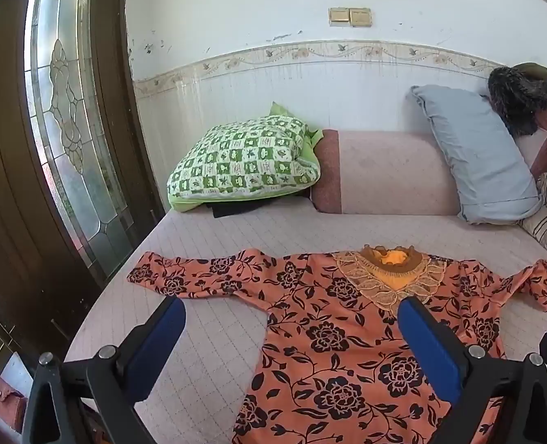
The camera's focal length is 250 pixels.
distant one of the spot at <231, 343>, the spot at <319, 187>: spot at <319, 187>
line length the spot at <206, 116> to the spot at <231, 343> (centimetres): 97.2
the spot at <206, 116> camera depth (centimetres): 104.0
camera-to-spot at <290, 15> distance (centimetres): 74.5
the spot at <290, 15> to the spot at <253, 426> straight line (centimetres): 120.9
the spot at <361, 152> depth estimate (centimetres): 75.7
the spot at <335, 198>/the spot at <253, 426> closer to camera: spot at <253, 426>
